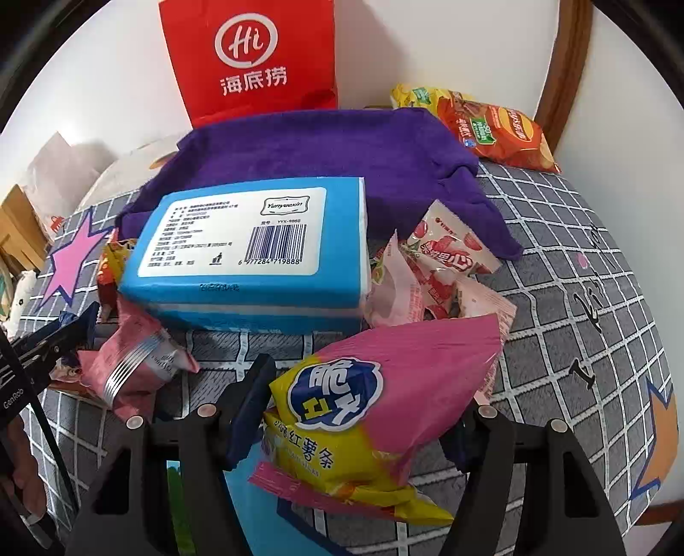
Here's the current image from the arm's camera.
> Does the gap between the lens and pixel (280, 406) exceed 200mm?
no
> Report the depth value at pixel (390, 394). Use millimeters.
70mm
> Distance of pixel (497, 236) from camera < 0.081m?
no
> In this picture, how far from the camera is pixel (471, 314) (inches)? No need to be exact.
6in
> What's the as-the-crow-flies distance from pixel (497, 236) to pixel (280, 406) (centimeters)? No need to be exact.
20cm
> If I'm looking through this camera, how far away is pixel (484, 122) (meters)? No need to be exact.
0.26m
